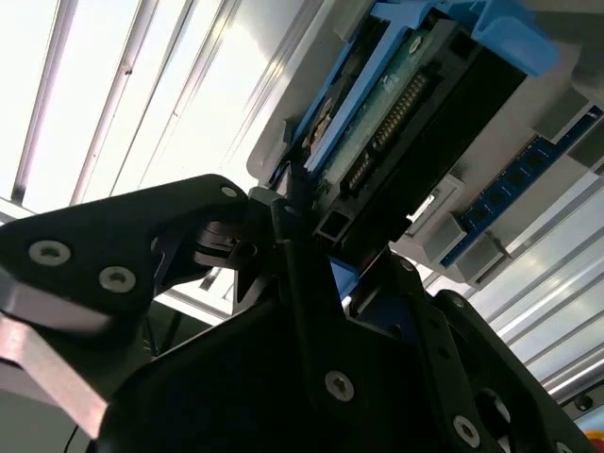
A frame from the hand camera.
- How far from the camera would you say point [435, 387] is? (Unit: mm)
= 77
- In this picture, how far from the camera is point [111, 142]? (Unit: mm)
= 261
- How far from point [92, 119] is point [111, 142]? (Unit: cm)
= 1.9
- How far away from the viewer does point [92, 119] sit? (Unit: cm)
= 25.2
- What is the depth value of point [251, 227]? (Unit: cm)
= 11.2
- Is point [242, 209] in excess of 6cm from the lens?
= Yep
